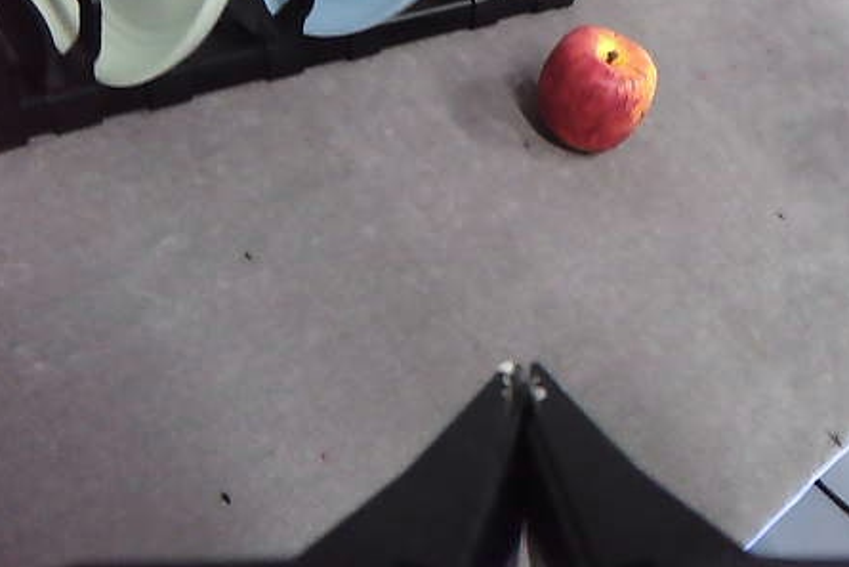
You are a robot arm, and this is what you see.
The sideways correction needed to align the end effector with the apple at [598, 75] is 4.5 centimeters right.
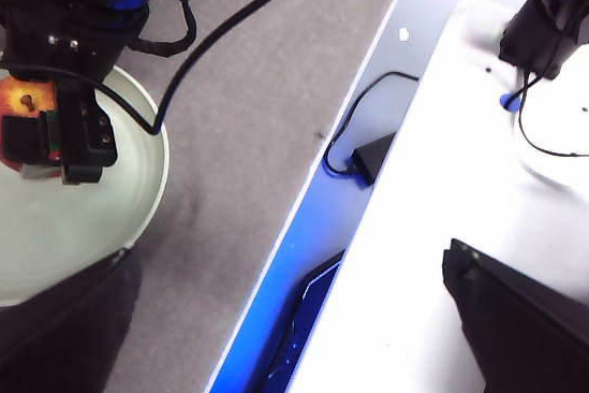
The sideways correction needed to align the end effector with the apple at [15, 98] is 17.1 centimeters left.
